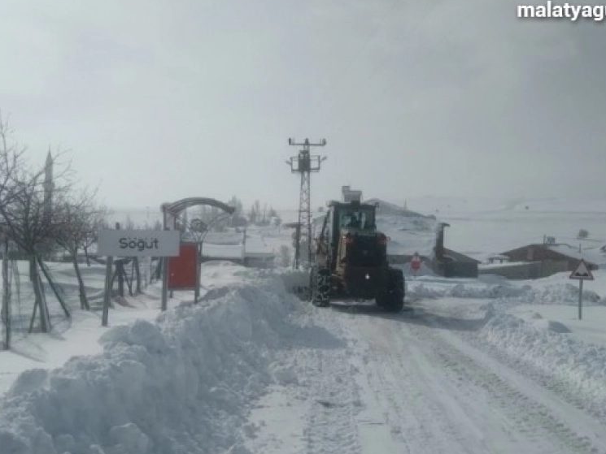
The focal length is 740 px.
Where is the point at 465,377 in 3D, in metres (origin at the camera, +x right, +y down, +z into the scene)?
(2.84, 2.63, 13.05)

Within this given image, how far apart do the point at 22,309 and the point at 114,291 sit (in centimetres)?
566

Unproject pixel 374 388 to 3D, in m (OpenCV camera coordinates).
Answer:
(1.13, 2.55, 11.72)

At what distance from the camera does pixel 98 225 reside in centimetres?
4011

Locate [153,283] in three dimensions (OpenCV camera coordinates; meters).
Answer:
(-5.92, 2.26, 29.30)

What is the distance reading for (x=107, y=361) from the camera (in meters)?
8.36

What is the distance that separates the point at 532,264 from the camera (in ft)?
226

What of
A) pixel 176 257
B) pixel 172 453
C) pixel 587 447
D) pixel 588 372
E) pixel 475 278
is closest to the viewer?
pixel 172 453

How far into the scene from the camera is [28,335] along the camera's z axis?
1348cm

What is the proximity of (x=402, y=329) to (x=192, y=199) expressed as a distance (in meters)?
9.62

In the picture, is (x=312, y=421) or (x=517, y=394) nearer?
(x=312, y=421)

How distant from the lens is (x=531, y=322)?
20.2 metres

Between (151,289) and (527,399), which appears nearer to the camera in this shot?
(527,399)

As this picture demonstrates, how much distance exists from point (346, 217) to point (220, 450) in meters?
19.5

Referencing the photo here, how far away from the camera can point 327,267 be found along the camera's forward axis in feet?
89.5

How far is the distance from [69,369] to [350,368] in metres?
6.50

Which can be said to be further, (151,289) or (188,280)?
(151,289)

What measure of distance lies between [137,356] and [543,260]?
72924mm

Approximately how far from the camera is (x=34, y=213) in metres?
19.7

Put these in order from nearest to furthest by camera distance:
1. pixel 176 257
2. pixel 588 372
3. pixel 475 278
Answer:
pixel 588 372 < pixel 176 257 < pixel 475 278

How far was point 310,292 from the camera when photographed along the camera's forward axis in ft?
95.5

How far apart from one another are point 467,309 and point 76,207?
1524cm

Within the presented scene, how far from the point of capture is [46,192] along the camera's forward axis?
20871mm
